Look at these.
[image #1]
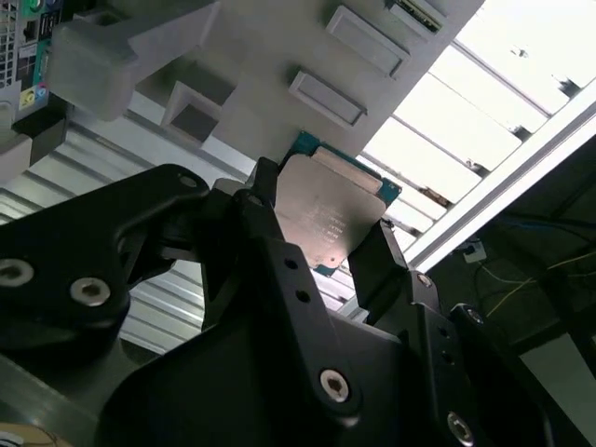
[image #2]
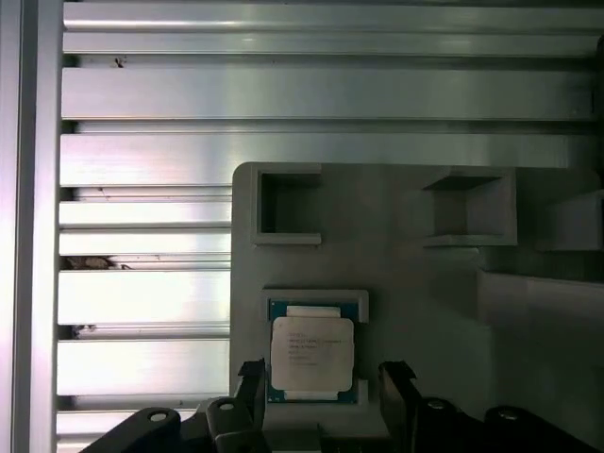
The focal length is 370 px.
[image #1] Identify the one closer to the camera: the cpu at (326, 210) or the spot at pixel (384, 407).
The spot at pixel (384, 407) is the nearer one.
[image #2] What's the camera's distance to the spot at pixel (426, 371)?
8.3 in from the camera.
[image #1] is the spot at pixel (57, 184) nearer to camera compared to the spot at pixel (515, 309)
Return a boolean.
true
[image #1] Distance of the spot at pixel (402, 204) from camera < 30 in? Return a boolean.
true
